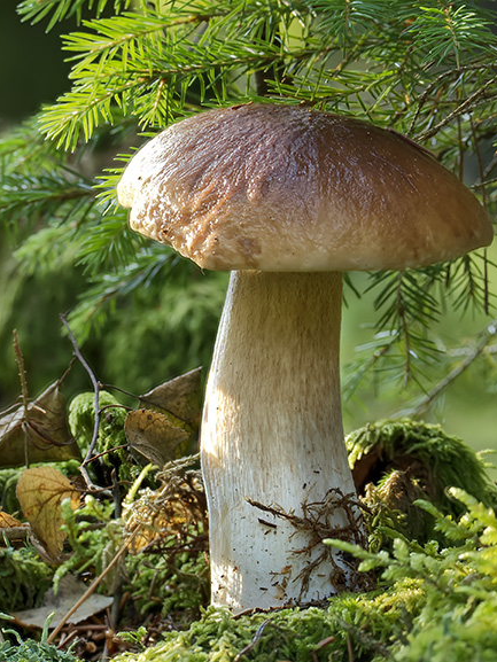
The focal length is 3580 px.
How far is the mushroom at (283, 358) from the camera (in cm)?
108.0
